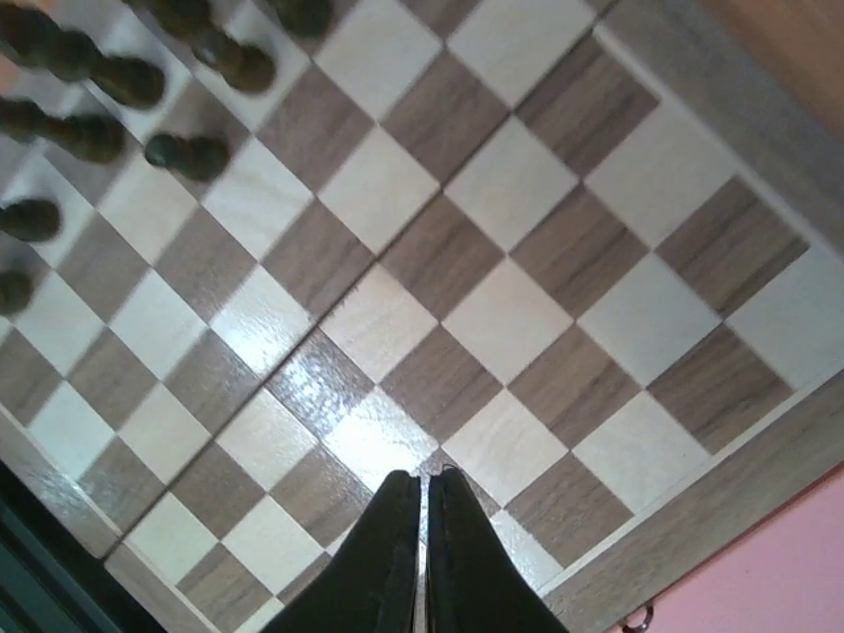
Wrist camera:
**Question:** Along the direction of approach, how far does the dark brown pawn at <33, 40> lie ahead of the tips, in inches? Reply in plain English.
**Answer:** The forward offset of the dark brown pawn at <33, 40> from the gripper's fingertips along the gripper's axis is 2.9 in.

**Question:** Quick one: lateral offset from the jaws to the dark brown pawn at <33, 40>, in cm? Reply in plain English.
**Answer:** Compared with the fingertips, the dark brown pawn at <33, 40> sits off to the side by 10.1 cm to the left.

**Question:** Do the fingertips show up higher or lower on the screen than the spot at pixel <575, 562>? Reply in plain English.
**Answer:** In the image, the fingertips appear higher than the spot at pixel <575, 562>.

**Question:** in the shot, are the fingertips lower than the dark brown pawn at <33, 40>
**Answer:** Yes.

